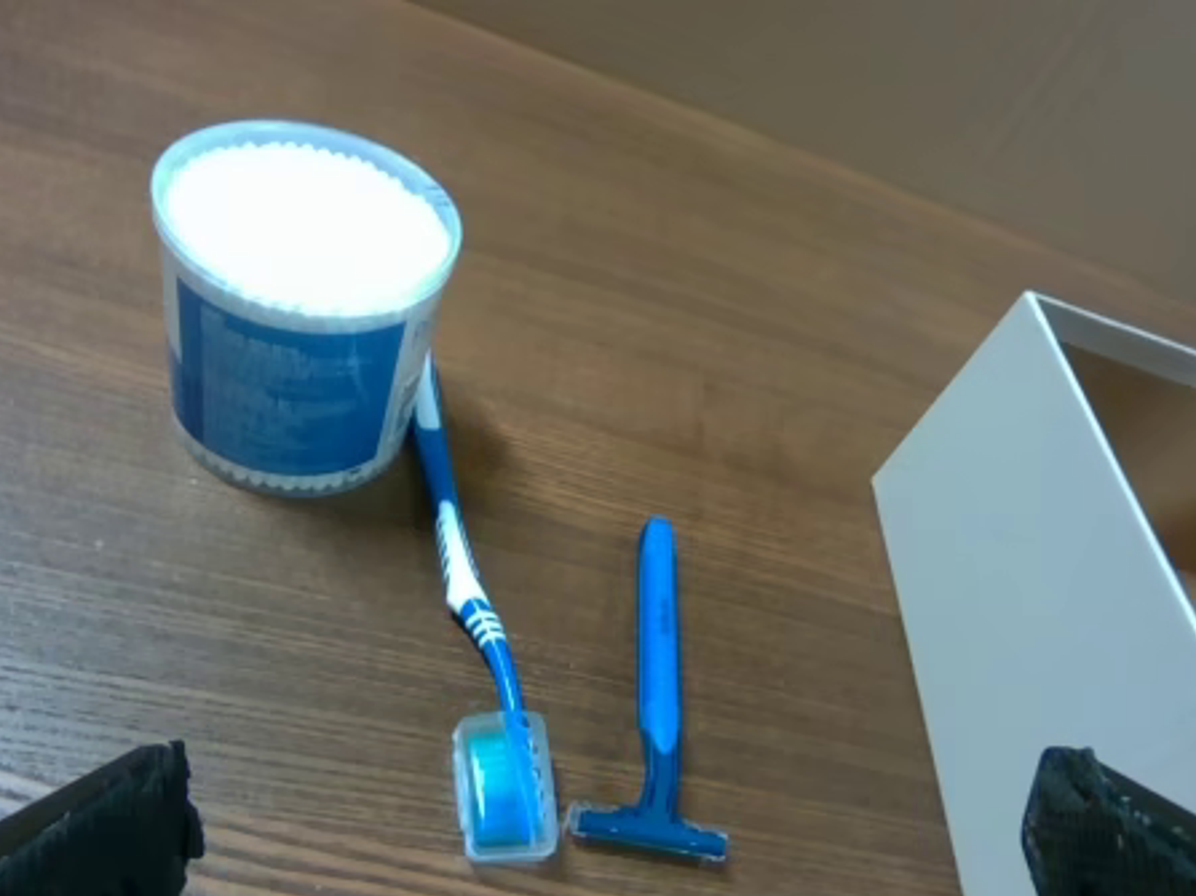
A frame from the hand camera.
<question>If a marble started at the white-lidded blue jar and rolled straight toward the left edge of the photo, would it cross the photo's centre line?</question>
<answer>No.</answer>
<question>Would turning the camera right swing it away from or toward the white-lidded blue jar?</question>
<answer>Away from.</answer>
